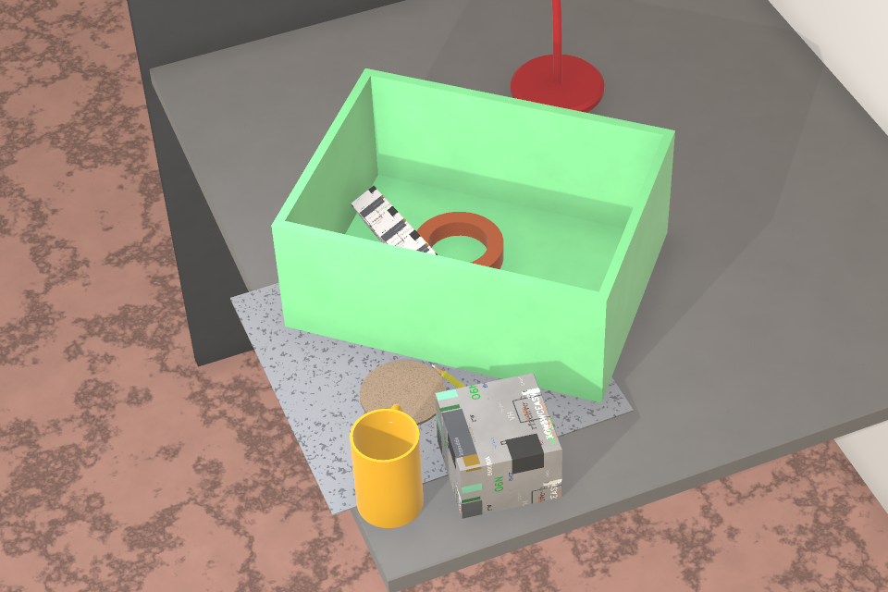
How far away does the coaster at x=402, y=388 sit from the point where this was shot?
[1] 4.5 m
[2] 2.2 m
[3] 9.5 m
2

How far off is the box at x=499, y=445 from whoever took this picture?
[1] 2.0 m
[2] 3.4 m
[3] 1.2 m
1

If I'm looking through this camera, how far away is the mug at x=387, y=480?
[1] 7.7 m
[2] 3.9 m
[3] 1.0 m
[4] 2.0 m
4

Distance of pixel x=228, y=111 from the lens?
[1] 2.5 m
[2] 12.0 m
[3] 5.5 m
1

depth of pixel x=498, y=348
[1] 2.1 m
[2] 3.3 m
1

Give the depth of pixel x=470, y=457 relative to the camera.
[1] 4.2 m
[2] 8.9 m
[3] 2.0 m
3

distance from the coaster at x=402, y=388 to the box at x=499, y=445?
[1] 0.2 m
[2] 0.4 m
1

